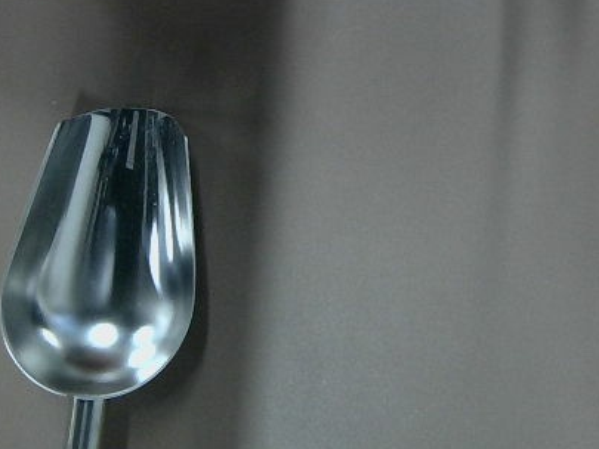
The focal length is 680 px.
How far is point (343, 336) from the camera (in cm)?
37.8
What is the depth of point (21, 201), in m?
0.38
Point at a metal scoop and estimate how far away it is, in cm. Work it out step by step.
Pixel: (101, 257)
Edge pixels: (8, 271), (189, 332)
Size in the image = sqrt((189 - 8)**2 + (332 - 271)**2) = 191 px
Real size ~ 9.8 cm
Depth = focal length * real size / size in the image = 680 * 9.8 / 191 = 34.9 cm
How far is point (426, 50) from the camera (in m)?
0.37
